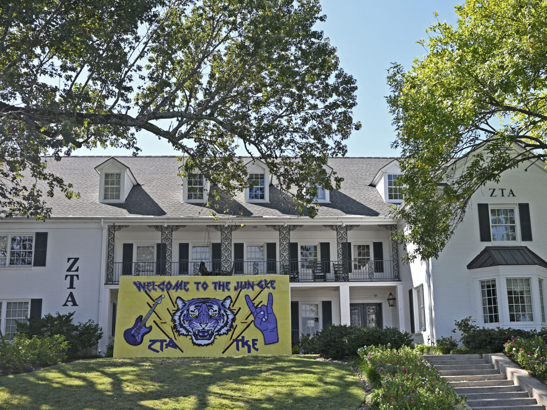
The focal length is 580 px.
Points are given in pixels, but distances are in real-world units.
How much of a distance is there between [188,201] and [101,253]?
4.17 m

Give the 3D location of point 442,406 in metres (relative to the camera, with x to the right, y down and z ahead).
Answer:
(3.13, 3.74, 10.92)

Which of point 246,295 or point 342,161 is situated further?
point 342,161

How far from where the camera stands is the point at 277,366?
15.2 meters

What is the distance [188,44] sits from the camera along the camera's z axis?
15224 millimetres

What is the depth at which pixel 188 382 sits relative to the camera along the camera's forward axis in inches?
516

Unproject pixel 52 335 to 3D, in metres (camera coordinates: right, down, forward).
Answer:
(-7.31, 4.33, 19.14)

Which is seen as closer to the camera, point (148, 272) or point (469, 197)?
point (469, 197)

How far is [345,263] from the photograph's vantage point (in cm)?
2322

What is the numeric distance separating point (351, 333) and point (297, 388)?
14.5ft

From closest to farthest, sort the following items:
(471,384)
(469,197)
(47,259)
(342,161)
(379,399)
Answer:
(379,399)
(471,384)
(469,197)
(47,259)
(342,161)

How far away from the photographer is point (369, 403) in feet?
38.9

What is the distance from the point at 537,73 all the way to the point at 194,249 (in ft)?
47.4

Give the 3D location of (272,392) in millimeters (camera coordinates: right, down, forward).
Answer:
(-28, 3976, 12394)

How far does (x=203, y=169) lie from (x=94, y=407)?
798 centimetres

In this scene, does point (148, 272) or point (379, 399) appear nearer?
point (379, 399)

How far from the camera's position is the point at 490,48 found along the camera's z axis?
15730 millimetres

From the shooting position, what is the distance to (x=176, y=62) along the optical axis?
15528 millimetres

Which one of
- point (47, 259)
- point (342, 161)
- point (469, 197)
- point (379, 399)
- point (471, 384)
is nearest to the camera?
point (379, 399)

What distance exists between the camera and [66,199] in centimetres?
2351

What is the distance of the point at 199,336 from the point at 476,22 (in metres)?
12.2

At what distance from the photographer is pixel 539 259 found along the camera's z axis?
20.6 metres

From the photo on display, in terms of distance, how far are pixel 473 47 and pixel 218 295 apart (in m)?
10.4
